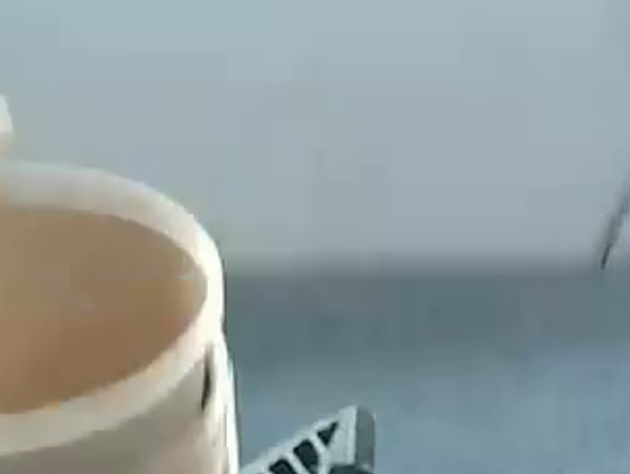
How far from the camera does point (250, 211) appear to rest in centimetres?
58.7

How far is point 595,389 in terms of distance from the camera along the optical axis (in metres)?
0.50

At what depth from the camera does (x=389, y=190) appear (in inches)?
23.75

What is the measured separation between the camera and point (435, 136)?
1.941 ft

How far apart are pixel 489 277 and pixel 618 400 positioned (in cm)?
12.9

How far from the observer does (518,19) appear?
56.5cm

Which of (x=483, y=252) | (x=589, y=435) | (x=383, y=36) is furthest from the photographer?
(x=483, y=252)

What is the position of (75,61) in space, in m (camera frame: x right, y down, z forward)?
(-0.123, -0.091, 0.512)

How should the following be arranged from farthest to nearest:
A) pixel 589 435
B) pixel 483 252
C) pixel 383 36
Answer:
pixel 483 252 → pixel 383 36 → pixel 589 435

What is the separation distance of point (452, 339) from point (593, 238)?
0.20 metres

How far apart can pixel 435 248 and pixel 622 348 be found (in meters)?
0.15

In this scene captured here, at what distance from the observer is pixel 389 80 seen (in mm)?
565

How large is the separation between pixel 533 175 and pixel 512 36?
10.4cm

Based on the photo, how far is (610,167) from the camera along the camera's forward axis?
2.109 feet

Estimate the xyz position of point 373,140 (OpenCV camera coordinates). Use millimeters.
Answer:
(36, -60, 582)

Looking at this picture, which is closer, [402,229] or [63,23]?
[63,23]

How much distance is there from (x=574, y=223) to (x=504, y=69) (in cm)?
14.1

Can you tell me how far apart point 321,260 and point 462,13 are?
6.87 inches

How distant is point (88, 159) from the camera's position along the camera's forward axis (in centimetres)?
54.3

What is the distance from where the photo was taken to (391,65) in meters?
0.56

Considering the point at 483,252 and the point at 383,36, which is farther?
the point at 483,252

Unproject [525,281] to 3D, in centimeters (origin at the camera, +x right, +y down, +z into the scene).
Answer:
(13.5, 2.9, 59.3)
